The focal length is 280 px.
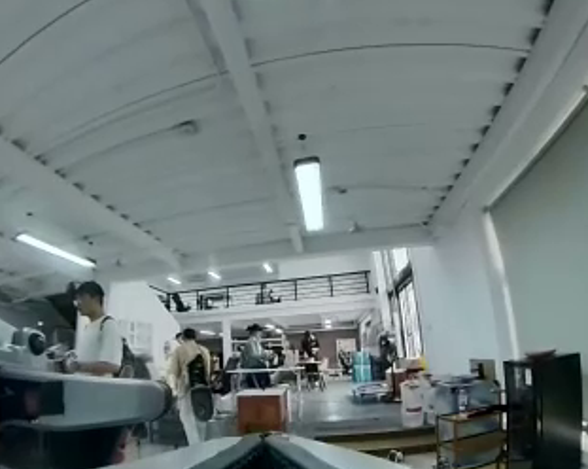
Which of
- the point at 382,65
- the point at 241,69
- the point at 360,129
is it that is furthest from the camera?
the point at 360,129

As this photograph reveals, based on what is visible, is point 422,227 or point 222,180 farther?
point 422,227

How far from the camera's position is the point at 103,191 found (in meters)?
2.511

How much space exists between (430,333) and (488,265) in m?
2.059

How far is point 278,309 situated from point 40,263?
446.4cm

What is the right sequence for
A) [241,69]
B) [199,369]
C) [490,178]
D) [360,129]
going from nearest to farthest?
[241,69] → [360,129] → [490,178] → [199,369]

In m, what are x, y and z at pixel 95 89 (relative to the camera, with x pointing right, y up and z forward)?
(-1.254, 1.003, 1.560)

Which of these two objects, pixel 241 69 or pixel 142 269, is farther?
pixel 142 269

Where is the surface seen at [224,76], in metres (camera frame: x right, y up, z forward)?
(-0.425, 1.024, 1.725)

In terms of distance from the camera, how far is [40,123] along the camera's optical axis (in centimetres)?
161.8

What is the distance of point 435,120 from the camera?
7.372 ft

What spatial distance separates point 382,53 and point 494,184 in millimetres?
1834

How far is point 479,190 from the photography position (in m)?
2.903

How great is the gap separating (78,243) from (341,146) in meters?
3.501

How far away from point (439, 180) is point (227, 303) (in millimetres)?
4527

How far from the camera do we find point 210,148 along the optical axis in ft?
7.562

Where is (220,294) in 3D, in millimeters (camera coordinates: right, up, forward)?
(-1579, -1254, 5830)

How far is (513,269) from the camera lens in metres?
2.541

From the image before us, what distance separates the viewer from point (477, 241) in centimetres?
295.0

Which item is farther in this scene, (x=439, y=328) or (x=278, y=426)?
(x=439, y=328)

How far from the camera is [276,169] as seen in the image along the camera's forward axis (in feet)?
7.911

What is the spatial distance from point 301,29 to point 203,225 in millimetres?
2537

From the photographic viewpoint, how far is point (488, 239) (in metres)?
2.894
